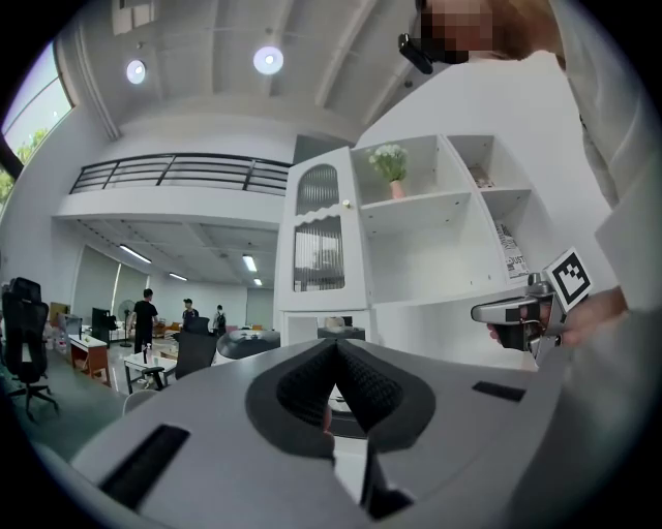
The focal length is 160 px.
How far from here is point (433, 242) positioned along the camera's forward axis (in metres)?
0.606

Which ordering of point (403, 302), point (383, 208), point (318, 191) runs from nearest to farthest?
point (403, 302) → point (383, 208) → point (318, 191)

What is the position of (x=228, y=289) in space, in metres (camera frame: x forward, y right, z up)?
(5.353, -4.067, -1.079)

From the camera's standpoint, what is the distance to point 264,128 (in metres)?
2.467

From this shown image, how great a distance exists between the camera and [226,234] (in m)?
2.458

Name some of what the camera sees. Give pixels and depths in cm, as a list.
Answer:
- door (314,232): 53.0 cm

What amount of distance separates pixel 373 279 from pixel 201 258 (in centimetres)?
426.6

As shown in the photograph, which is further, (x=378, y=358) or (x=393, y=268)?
(x=393, y=268)

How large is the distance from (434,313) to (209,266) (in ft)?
16.369

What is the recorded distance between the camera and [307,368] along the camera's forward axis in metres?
0.073

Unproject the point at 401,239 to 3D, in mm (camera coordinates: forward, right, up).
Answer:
(660, 307, 103)

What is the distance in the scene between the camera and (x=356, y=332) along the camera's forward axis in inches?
47.91

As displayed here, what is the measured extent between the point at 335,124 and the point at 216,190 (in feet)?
10.368

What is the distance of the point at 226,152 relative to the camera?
6.839 ft

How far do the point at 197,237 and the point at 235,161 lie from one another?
145.9 cm

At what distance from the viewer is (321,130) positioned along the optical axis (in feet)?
9.550

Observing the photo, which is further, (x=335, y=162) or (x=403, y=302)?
(x=335, y=162)

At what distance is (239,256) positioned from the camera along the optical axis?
3.118 m
